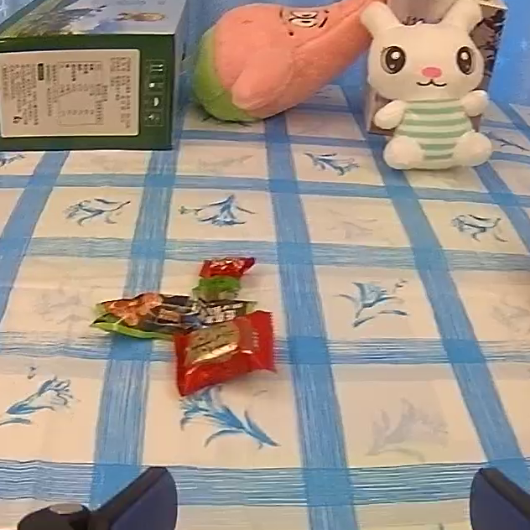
### How long is it, the red snack packet at pixel (227,350)?
[A] 0.065 m
[B] 0.117 m
[A] 0.065 m

### From the camera, how far is the green box?
[A] 0.550 m
[B] 0.217 m
[C] 0.136 m
[D] 0.345 m
[A] 0.550 m

### will need to grip the red snack packet at pixel (227,350), how wide is it
[A] 0.024 m
[B] 0.036 m
[B] 0.036 m

### What distance is the red snack packet at pixel (227,350) from the camera at?
[A] 1.587 m
[B] 0.186 m
[C] 0.380 m
[D] 0.777 m
[C] 0.380 m

